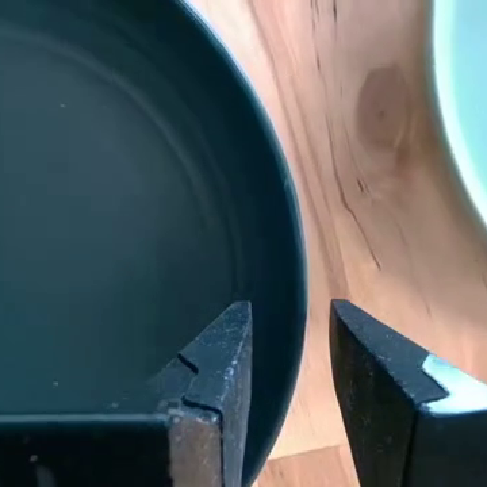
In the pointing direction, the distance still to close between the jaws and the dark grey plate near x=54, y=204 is 3.5 cm.
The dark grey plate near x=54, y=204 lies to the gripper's left.
